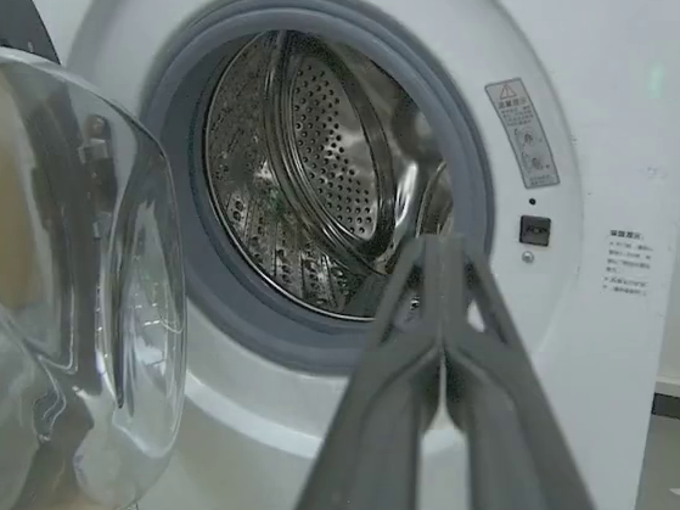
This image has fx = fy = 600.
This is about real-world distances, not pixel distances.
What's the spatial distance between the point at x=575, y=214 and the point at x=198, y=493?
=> 50.7cm
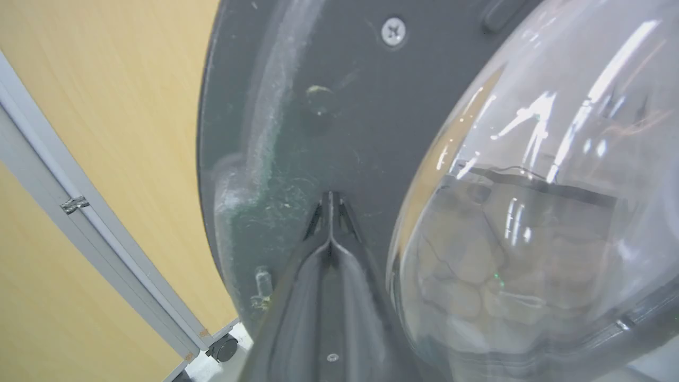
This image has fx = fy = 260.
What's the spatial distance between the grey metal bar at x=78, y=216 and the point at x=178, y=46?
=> 26.1cm
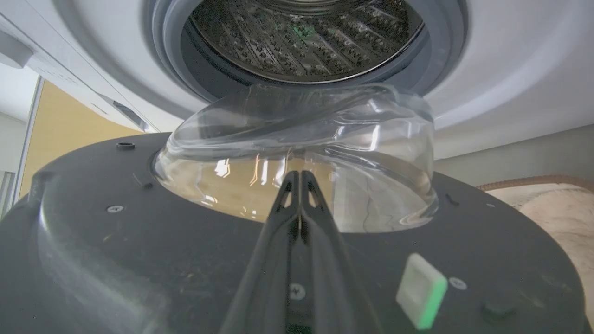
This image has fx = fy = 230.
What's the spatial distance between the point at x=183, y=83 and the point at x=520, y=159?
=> 62.4cm
